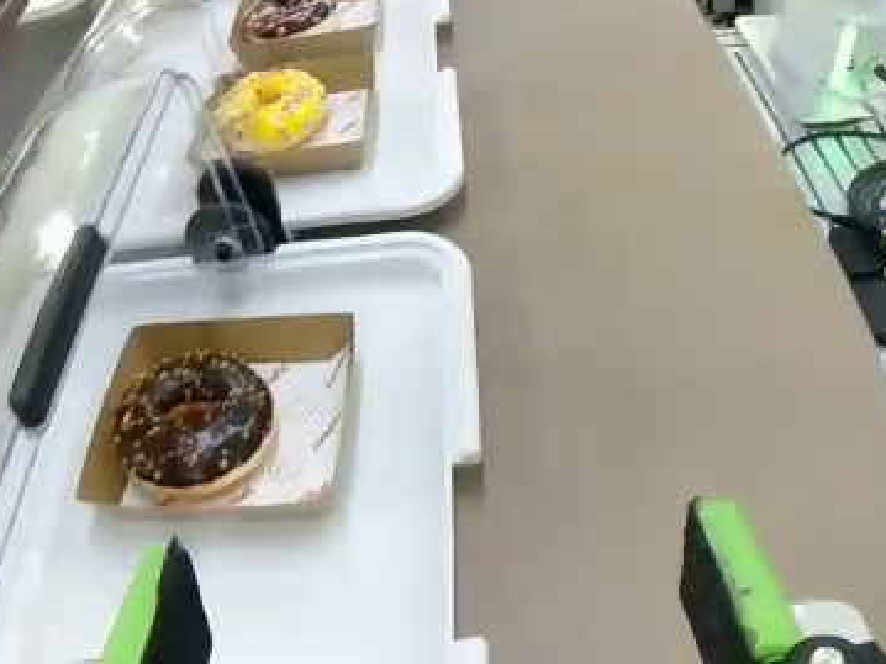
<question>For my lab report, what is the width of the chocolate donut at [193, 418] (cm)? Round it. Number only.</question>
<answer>9</answer>
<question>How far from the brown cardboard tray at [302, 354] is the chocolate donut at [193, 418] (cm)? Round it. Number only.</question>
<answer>8</answer>
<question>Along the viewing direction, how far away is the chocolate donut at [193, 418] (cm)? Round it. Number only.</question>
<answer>49</answer>
